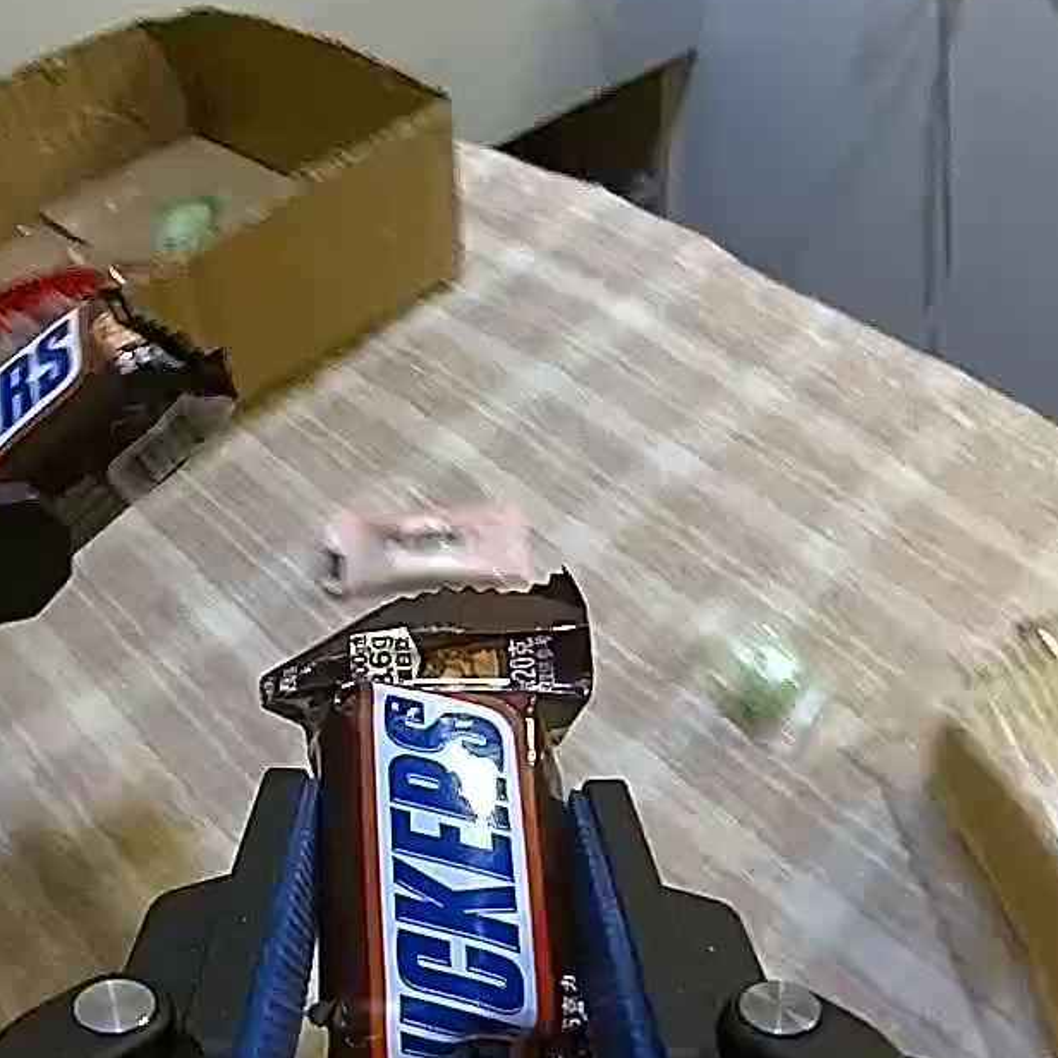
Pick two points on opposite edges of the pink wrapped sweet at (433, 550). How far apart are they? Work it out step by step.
True size ≈ 5.1 cm
Endpoints: (322, 556), (530, 546)
Size in the image = √((530 − 322)² + (556 − 546)²) = 208 px
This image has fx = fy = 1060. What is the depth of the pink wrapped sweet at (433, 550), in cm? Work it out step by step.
Depth = focal length × true size ÷ size in the image = 1060 × 5.1 ÷ 208 = 26.0 cm
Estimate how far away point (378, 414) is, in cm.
29.5
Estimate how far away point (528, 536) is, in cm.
26.1
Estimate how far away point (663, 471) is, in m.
0.272
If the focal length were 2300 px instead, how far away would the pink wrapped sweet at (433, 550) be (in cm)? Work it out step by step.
Depth = focal length × true size ÷ size in the image = 2300 × 5.1 ÷ 208 = 56.4 cm
